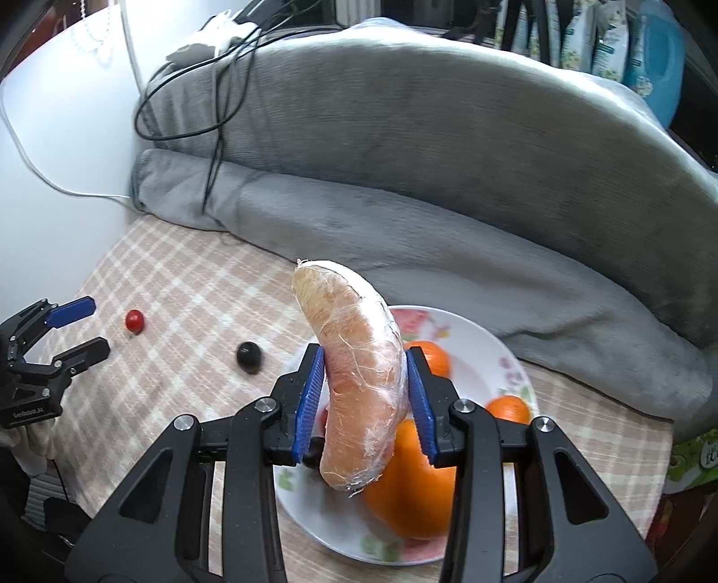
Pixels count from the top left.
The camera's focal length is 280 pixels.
(1) Depth estimate for the spot at [232, 387], please.
Solution: The spot at [232, 387] sits about 201 mm away.
(2) Depth ordering question: the spot at [546, 429] in front of the spot at [442, 54] relative to the camera? Yes or no?
Solution: yes
(3) I want to know how far the spot at [450, 476] is from the spot at [279, 81].
Solution: About 296 mm.
(4) Give the depth of the spot at [279, 81] relative to the camera.
Solution: I'd estimate 181 mm.
(5) How much distance separates the camera from the spot at [477, 68]?
Solution: The spot at [477, 68] sits about 116 mm away.
(6) So how far away from us is the spot at [450, 476] in this picture?
Solution: I'd estimate 103 mm.
(7) Where along the depth axis is the spot at [355, 321], counting from the camera?
Solution: Estimated at 111 mm.
